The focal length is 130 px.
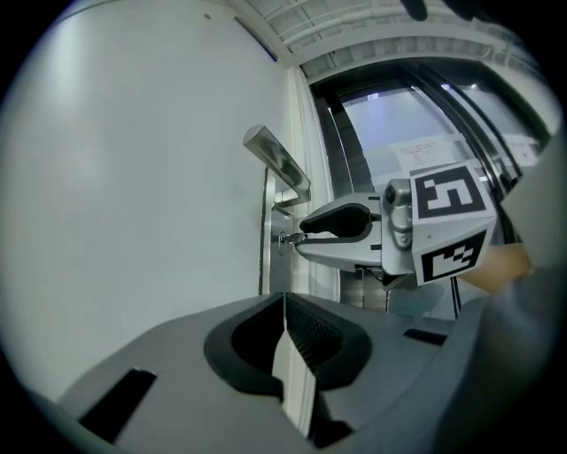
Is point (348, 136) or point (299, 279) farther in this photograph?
point (348, 136)

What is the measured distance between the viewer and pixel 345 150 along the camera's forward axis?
66.6 cm

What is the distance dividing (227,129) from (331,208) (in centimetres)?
17.8

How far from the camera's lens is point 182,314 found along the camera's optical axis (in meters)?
0.083

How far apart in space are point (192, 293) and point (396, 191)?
8.07 inches

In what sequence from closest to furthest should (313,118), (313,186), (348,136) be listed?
1. (313,186)
2. (313,118)
3. (348,136)

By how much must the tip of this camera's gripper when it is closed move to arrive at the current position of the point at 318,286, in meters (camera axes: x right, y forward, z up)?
(0.058, 0.128, -0.061)

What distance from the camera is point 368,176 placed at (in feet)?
1.880

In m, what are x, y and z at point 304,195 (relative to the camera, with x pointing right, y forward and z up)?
(0.029, 0.185, 0.044)

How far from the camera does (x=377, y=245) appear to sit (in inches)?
4.44

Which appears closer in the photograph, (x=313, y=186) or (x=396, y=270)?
(x=396, y=270)

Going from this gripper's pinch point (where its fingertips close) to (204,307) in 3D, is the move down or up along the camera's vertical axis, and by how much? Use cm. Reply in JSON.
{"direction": "down", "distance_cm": 2.0}

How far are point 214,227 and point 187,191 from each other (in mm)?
43

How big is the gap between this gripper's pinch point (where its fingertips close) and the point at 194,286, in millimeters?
87

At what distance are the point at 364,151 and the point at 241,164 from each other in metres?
0.742

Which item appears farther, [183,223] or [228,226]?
[228,226]

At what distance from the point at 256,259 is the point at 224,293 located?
59mm

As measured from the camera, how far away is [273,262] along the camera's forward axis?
0.178m

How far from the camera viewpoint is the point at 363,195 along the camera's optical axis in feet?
0.531

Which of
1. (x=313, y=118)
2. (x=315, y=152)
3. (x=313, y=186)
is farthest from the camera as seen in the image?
(x=313, y=118)

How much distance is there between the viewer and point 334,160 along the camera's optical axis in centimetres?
59.8

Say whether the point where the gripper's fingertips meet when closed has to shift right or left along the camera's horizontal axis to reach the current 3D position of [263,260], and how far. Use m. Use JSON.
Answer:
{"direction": "left", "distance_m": 0.035}

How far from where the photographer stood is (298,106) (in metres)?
0.348

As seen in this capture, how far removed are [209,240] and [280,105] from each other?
0.410 meters

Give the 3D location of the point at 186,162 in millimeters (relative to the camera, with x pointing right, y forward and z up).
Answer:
(-92, 103, 61)

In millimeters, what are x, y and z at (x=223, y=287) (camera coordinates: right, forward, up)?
(-61, 122, -62)

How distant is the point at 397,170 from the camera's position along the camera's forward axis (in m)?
0.499
